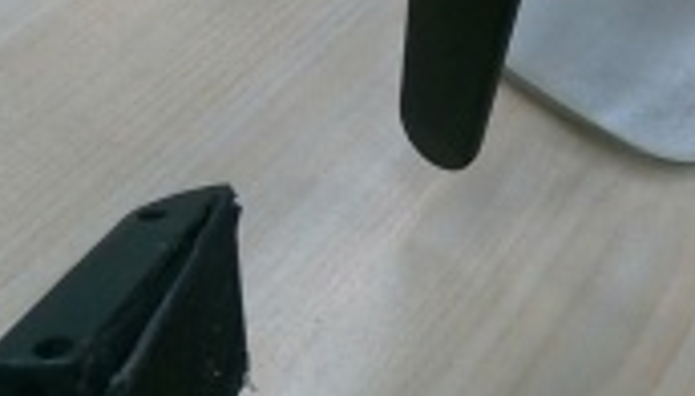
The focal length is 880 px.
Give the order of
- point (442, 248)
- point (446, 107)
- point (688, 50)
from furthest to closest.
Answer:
point (688, 50)
point (442, 248)
point (446, 107)

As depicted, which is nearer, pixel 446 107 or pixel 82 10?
pixel 446 107

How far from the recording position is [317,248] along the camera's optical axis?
0.519ft

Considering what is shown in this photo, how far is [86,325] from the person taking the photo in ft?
0.233

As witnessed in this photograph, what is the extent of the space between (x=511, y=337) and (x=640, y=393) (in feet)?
0.076

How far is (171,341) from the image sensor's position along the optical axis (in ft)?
0.257

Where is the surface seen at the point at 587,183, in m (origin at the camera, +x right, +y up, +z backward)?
(0.047, 0.003, -0.164)

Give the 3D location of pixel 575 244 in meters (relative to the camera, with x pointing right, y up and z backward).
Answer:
(0.042, -0.009, -0.156)

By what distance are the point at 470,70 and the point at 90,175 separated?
0.257 ft

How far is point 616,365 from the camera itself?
0.143m

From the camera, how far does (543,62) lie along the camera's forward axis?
0.176m

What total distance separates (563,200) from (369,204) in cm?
3.6

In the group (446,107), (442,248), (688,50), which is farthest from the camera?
(688,50)

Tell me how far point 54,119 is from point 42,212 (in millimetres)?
22

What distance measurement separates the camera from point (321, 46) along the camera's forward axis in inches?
7.35

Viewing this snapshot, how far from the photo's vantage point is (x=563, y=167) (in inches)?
6.56

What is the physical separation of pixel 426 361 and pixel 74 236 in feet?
0.216

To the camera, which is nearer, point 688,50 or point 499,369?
point 499,369

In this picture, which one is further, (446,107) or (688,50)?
(688,50)

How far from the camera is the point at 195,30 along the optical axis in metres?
0.190

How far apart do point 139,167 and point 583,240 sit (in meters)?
0.083

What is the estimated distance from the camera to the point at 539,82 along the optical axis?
0.173 m

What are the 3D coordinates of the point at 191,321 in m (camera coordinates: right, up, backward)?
(-0.014, -0.011, -0.084)
